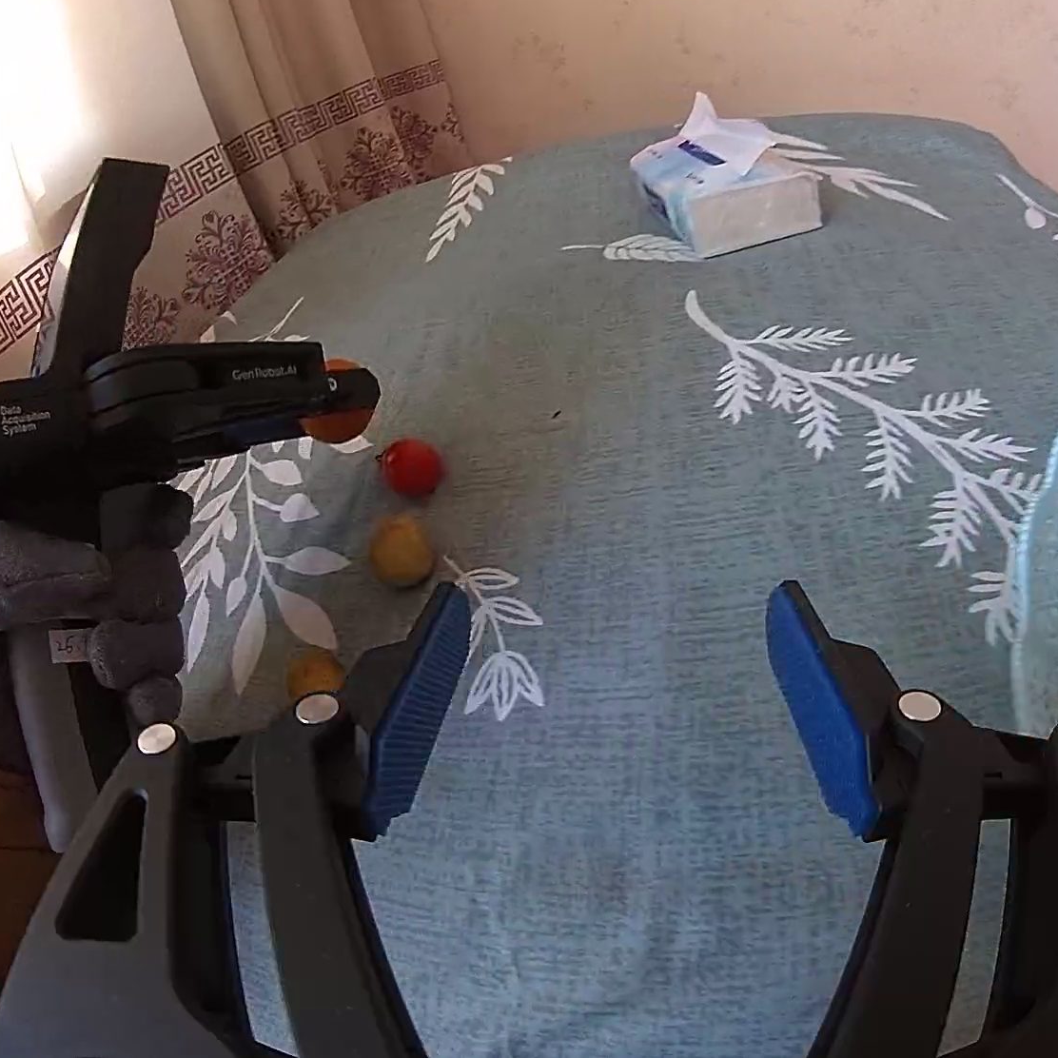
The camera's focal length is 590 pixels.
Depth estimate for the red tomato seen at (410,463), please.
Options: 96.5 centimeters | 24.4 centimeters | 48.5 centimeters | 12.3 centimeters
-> 24.4 centimeters
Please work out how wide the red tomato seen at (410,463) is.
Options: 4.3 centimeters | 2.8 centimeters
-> 2.8 centimeters
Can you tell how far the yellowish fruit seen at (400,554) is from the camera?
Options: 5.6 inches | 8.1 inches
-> 8.1 inches
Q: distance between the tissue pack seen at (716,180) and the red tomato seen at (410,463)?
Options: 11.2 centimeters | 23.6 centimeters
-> 23.6 centimeters
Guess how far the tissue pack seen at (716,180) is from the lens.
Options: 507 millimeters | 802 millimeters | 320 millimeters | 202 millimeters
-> 320 millimeters
